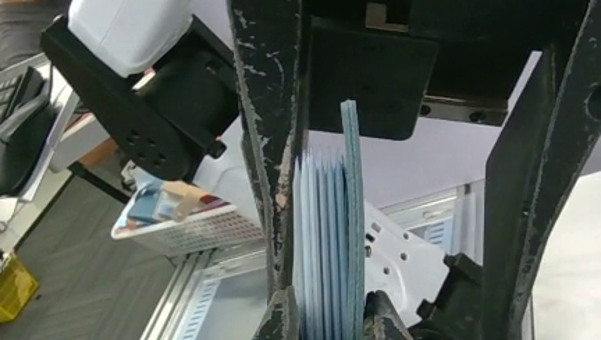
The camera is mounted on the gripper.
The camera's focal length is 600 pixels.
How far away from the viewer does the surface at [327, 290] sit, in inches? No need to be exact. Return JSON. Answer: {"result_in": 5}
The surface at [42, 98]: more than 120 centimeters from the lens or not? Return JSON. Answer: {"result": false}
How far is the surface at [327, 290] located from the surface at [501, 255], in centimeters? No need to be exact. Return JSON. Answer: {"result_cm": 7}
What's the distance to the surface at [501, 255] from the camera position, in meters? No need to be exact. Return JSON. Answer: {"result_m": 0.17}
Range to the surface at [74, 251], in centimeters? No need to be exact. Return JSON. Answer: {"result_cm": 361}
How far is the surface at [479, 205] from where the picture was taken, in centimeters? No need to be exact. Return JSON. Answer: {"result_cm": 73}
